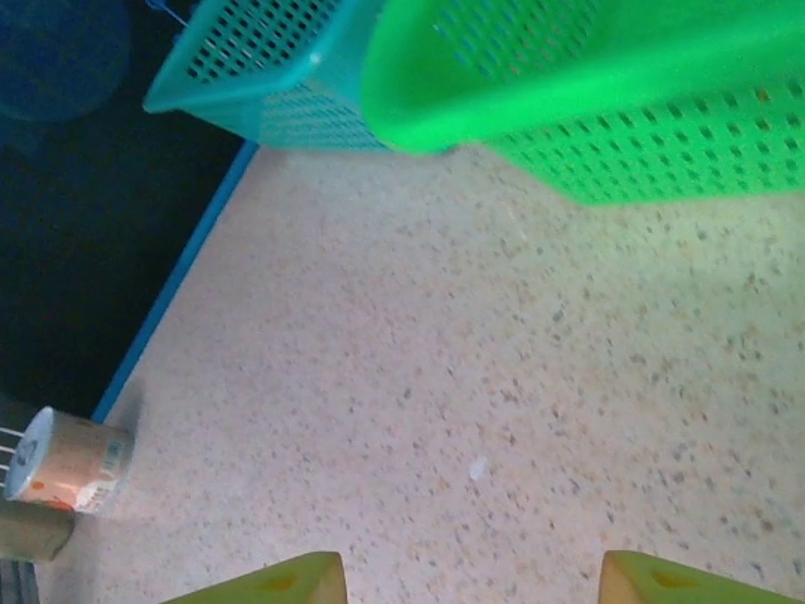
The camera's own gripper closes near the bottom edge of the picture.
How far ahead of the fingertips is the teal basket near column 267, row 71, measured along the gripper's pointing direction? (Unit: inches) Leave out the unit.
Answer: 9.6
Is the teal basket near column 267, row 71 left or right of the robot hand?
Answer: left
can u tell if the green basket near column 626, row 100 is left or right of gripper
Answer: right
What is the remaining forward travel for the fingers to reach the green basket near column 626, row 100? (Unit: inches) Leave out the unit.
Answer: 2.9
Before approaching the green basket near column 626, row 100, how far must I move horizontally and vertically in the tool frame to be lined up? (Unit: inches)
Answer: 1.4 to the right / 2.7 up
